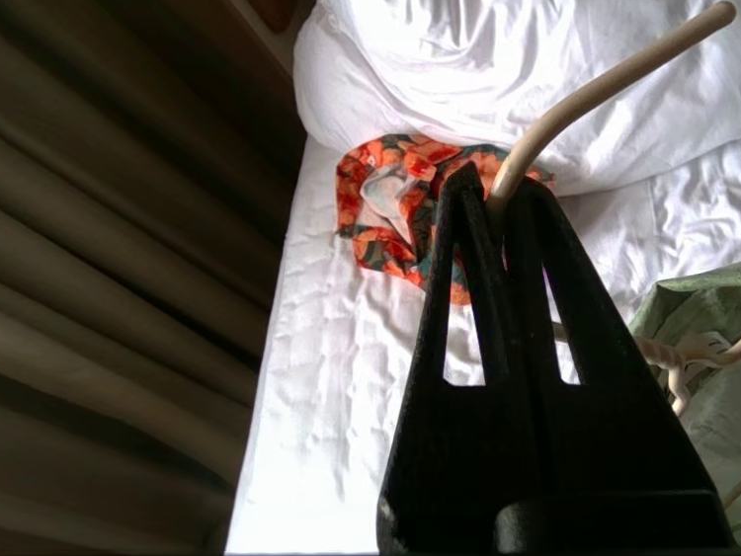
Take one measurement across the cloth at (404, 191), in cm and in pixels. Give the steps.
Physical size ≈ 24.1 cm
Opposite edges: (364, 267), (433, 140)
Apparent size = √((433 - 364)² + (267 - 140)²) = 145 px
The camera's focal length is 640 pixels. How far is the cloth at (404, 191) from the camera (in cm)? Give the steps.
Distance = focal length · physical size / apparent size = 640 · 24.1 / 145 = 106.4 cm
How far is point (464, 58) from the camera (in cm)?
90.2
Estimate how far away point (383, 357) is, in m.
0.952
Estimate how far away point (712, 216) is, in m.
0.819
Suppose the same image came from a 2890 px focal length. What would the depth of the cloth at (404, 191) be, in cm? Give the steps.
Distance = focal length · physical size / apparent size = 2890 · 24.1 / 145 = 480.3 cm
